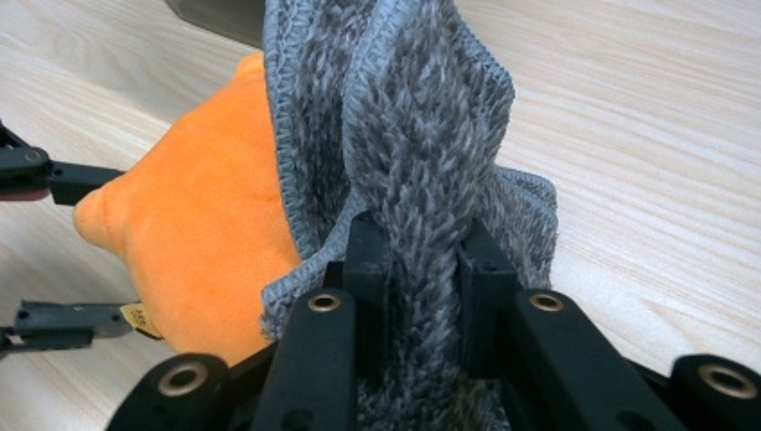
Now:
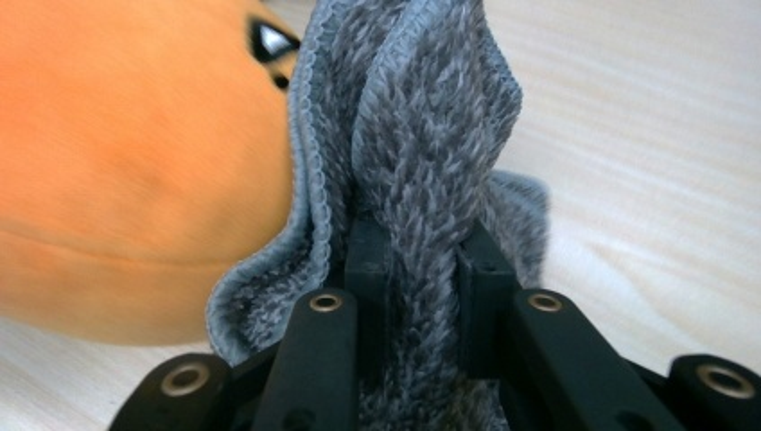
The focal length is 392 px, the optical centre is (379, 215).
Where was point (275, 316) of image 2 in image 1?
hidden
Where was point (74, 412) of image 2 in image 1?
hidden
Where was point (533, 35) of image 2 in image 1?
[593, 103]
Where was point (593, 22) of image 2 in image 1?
[651, 91]
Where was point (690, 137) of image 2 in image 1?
[749, 204]
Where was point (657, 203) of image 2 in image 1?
[713, 267]
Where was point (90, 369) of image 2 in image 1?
hidden
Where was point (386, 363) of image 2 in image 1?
on the gripper
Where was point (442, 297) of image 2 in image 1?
moved
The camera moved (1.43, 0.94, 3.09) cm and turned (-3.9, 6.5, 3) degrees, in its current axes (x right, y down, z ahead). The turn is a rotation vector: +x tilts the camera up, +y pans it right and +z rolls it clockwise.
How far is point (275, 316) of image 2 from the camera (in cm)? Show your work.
In image 1: hidden, so can't triangulate
Depth ~ 8.9 cm
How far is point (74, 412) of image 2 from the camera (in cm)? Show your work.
In image 1: hidden, so can't triangulate
Depth ~ 14.7 cm
